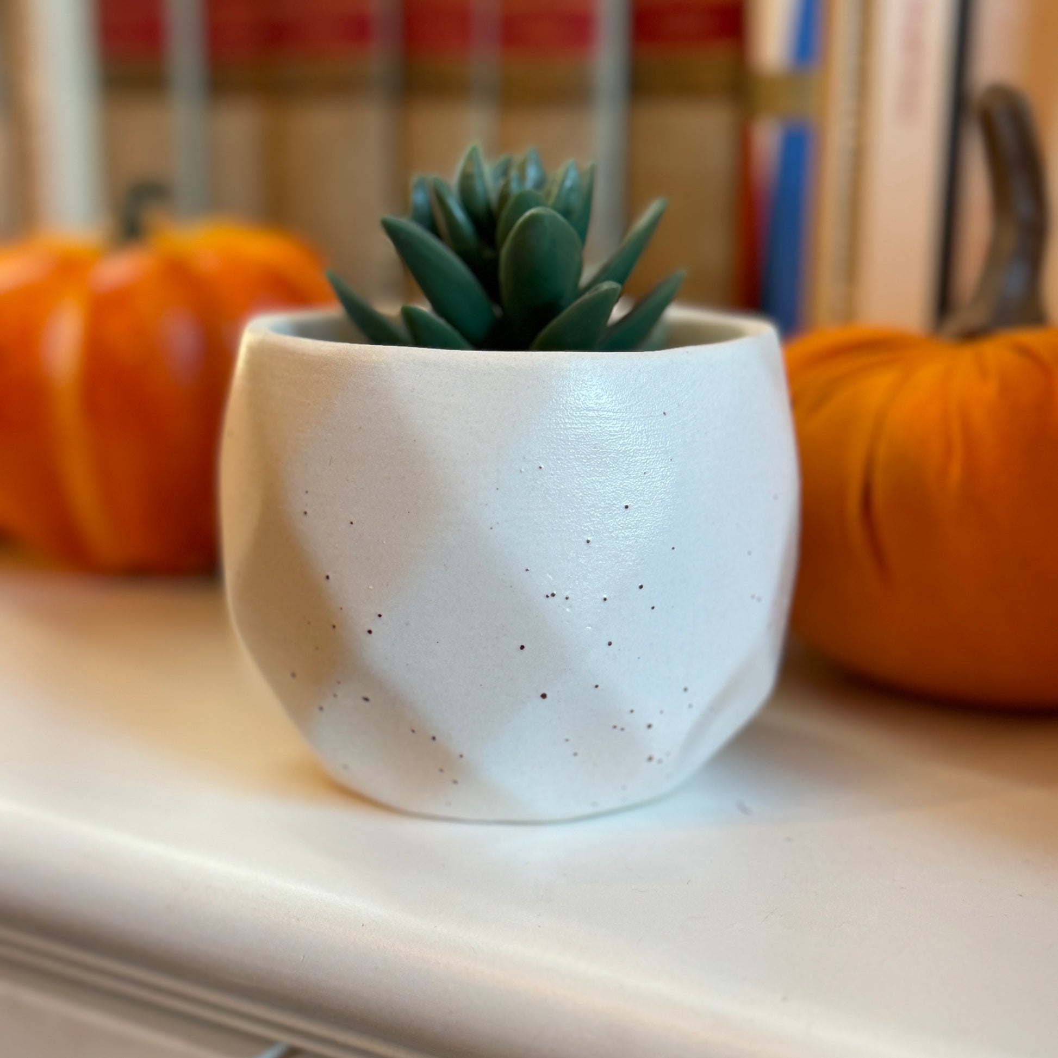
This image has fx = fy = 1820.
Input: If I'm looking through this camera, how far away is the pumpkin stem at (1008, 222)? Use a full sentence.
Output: Seen from the camera, the pumpkin stem at (1008, 222) lies at a depth of 34.8 cm.
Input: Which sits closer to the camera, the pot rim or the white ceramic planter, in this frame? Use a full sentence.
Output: Between the pot rim and the white ceramic planter, the one closer to the camera is the white ceramic planter.
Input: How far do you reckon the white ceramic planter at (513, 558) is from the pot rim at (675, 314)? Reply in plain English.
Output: Straight-line distance, the white ceramic planter at (513, 558) to the pot rim at (675, 314): 8.0 cm.
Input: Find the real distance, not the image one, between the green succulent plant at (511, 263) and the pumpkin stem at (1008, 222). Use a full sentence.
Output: distance from the green succulent plant at (511, 263) to the pumpkin stem at (1008, 222) is roughly 11.8 cm
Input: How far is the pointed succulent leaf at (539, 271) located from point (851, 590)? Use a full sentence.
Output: The real-world distance between the pointed succulent leaf at (539, 271) and point (851, 590) is approximately 8.8 cm.
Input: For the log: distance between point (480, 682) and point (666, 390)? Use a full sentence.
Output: In the real scene, point (480, 682) and point (666, 390) are separated by 5.1 cm, point to point.
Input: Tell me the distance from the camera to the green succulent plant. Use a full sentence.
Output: The green succulent plant appears at a camera distance of 27.9 cm.
